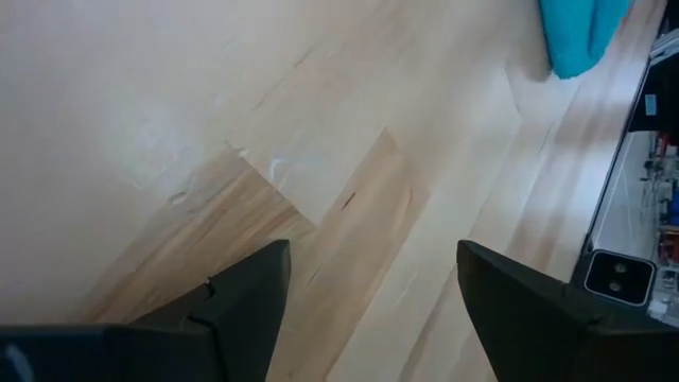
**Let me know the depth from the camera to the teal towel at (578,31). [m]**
0.202m

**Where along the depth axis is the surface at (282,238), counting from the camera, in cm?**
10.8cm

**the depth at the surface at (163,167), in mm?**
84mm

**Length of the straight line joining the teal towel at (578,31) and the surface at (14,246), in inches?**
10.6in

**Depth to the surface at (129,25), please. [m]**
0.076m

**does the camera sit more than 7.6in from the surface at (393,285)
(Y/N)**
N

